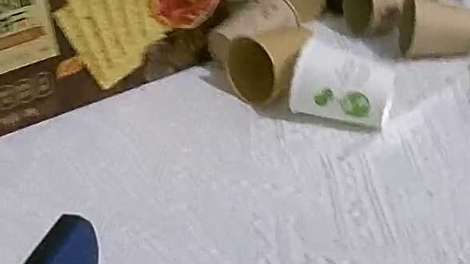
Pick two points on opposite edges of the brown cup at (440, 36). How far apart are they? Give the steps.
Physical span ≈ 6.0 cm
Endpoints: (440, 2), (440, 56)
Apparent span = 56 − 2 = 54 px
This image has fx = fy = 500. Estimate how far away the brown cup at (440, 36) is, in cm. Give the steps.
Distance = focal length × physical span / apparent span = 500 × 6.0 / 54 = 55.6 cm
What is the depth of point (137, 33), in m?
0.485
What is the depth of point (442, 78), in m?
0.506
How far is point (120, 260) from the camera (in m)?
0.308
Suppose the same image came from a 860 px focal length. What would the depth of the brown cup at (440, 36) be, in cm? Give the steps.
Distance = focal length × physical span / apparent span = 860 × 6.0 / 54 = 95.6 cm
